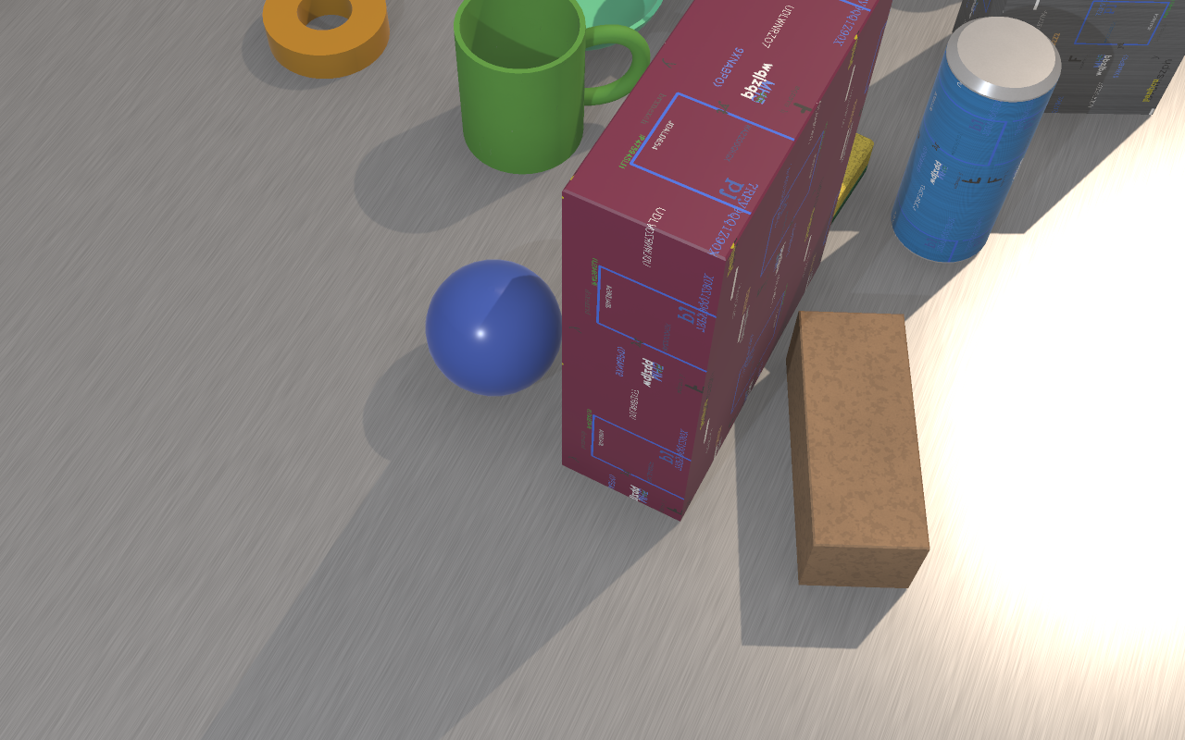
From where the picture was taken, the box at (854,451) is about 62.2 cm away.
The camera sees the ball at (493,327) at a depth of 63.4 cm.
The image puts the can at (973,136) at a depth of 64.6 cm.
